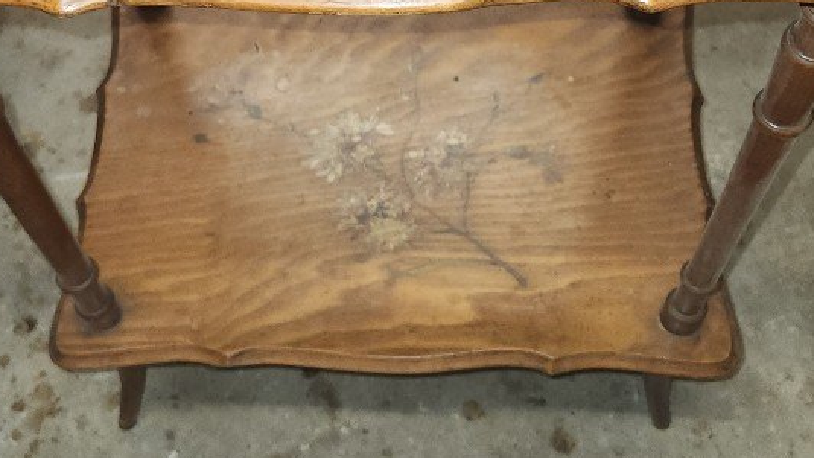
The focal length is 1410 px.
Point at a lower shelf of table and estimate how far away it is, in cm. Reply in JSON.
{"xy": [397, 194], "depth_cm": 106.0}
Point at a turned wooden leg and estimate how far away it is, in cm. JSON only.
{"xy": [764, 154], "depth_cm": 84.7}
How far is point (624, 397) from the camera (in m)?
1.13
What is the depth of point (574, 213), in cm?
104.2
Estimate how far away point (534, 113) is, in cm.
109.6
